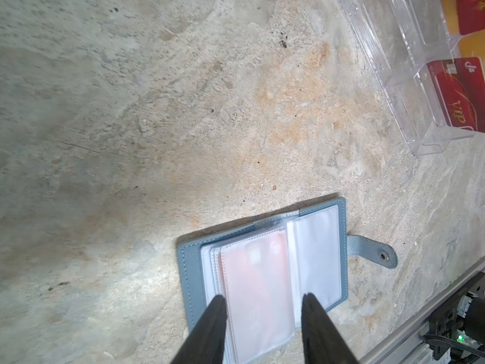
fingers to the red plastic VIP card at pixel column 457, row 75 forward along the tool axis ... 7 inches
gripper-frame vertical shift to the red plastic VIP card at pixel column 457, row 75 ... 3 inches up
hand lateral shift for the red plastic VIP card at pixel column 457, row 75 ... 8 inches to the right
